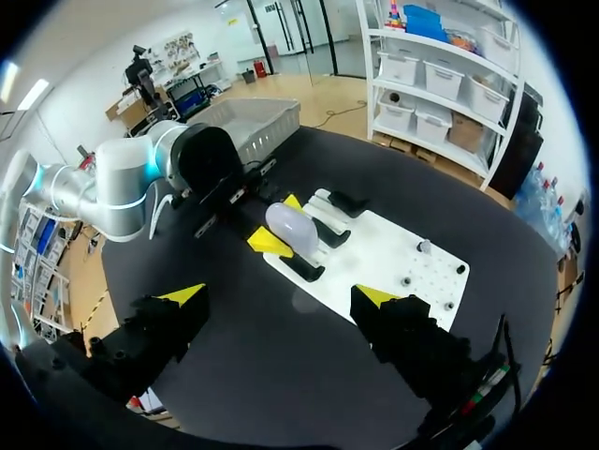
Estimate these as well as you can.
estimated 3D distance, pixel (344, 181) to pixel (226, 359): 14.0in.
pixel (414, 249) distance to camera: 9.6in.
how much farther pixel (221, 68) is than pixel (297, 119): 115.0in.
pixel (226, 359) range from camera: 8.6in.
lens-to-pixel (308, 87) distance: 102.2in.
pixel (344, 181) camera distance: 13.9in.
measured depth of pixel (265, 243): 6.9in.
